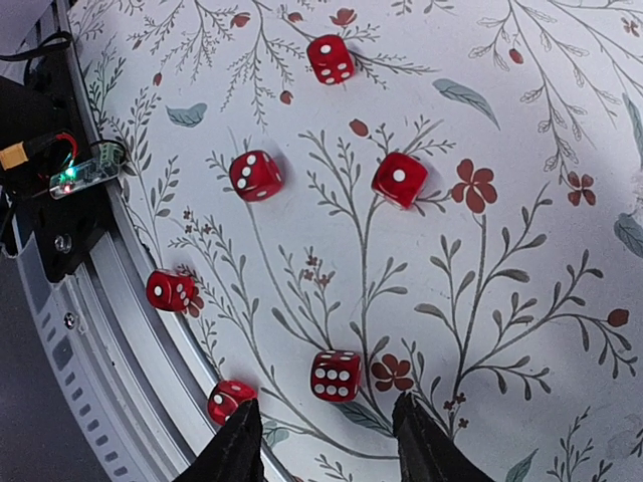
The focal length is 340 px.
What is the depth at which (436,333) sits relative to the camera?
11.8 centimetres

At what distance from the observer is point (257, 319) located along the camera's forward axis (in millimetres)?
136

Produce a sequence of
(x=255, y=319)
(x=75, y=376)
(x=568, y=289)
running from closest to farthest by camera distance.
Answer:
(x=568, y=289), (x=255, y=319), (x=75, y=376)

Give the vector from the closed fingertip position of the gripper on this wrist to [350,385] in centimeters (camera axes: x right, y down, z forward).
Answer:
(0.8, -0.1, 1.9)

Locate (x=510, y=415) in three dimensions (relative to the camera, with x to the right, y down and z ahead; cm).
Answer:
(7.3, 6.9, 10.7)

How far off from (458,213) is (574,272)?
0.05m

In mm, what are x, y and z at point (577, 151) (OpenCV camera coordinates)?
(102, -35, 108)

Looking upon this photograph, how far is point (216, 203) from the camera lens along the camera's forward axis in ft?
0.48

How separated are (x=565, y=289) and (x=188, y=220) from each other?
161 mm

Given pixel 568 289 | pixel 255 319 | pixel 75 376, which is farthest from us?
pixel 75 376

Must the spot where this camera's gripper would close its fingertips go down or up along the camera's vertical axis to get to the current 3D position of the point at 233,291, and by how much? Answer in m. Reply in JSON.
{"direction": "up", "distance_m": 0.030}

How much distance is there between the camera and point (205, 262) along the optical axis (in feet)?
0.47

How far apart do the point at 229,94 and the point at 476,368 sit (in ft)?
0.52

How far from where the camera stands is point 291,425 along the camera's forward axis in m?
0.13

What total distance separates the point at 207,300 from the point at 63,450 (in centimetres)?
19.2

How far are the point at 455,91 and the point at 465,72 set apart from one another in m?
0.01

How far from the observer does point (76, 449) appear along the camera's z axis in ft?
0.54

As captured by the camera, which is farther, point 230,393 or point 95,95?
point 95,95

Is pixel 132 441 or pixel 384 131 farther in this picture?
pixel 132 441

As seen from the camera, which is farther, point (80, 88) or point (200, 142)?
point (80, 88)

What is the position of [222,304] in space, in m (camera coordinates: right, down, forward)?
(-0.043, 0.028, 0.141)

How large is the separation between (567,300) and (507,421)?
5.2 cm

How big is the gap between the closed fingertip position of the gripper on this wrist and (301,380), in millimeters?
38

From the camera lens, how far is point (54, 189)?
0.15m

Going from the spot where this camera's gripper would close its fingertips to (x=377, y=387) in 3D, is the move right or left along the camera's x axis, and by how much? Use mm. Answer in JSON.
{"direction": "right", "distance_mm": 19}

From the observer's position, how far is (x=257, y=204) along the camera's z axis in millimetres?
140

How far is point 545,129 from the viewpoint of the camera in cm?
11.2
